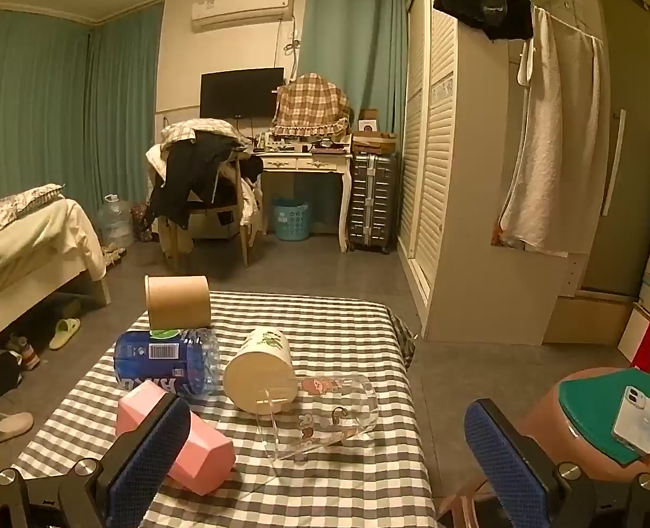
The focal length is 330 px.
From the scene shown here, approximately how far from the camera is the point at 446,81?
134.1 centimetres

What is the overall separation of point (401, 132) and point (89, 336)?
2496mm

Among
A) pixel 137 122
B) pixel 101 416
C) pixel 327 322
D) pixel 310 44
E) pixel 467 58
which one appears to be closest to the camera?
pixel 101 416

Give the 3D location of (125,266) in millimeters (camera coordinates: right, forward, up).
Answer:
(-1423, 2057, 22)

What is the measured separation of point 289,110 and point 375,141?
29.23 inches

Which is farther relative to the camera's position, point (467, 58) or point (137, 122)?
point (137, 122)

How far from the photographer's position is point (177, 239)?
1894mm

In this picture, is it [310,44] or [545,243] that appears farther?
[310,44]

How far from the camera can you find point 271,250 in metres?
2.395

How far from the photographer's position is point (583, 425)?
0.997 feet

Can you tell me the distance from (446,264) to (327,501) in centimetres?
111.6

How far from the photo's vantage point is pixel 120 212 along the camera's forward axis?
2369 millimetres

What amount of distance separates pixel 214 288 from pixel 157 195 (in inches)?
25.00

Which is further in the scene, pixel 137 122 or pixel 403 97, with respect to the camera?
pixel 137 122

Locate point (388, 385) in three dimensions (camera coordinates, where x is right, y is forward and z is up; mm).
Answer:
(69, 339, -131)

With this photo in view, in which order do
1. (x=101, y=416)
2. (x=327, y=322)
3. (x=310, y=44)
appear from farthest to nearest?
(x=310, y=44)
(x=327, y=322)
(x=101, y=416)

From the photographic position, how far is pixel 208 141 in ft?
5.056

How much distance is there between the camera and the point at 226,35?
7.664ft

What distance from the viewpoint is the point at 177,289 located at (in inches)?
15.92

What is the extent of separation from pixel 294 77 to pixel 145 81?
5.102 feet

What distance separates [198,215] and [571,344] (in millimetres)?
2565

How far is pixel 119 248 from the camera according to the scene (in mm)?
2247

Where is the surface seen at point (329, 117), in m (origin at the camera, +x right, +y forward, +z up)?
(0.034, 2.367, 1.130)
